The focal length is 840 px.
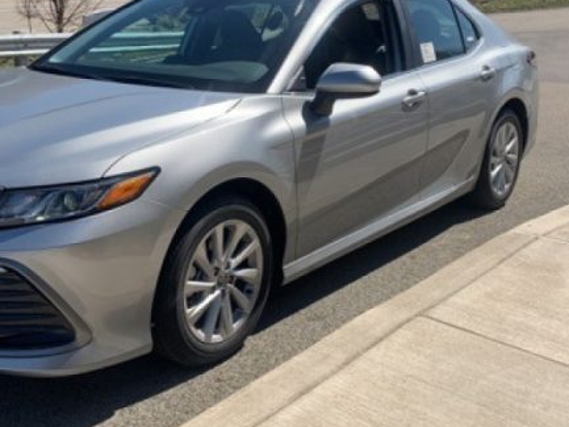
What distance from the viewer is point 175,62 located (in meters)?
4.28

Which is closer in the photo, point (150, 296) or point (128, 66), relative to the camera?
point (150, 296)

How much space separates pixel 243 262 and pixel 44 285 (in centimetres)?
100

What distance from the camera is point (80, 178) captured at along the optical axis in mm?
3092

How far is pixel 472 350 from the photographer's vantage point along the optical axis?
12.3 ft

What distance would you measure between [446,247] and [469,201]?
82cm

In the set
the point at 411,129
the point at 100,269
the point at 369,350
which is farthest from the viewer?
the point at 411,129

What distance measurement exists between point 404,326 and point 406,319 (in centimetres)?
7

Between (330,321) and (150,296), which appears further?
(330,321)

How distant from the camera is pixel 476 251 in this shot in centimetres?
498

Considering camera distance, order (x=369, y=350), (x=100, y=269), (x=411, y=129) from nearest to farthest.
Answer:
(x=100, y=269) < (x=369, y=350) < (x=411, y=129)

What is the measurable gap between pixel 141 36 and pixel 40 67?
0.58 metres

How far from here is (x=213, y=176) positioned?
11.3 ft

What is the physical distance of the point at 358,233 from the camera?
447cm

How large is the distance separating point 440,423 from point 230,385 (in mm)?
893

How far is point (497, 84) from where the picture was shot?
5.58 m

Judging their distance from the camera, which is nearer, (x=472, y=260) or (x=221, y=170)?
(x=221, y=170)

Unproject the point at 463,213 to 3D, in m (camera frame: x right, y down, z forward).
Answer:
(1.24, 0.00, 5.94)

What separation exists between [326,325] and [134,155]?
144 centimetres

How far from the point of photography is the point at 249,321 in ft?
12.6

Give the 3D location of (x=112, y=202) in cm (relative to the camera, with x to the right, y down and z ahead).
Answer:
(-64, -4, 311)

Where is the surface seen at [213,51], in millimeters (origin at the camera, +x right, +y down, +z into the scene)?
(-364, -829, 4272)

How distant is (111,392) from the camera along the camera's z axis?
3.49 m
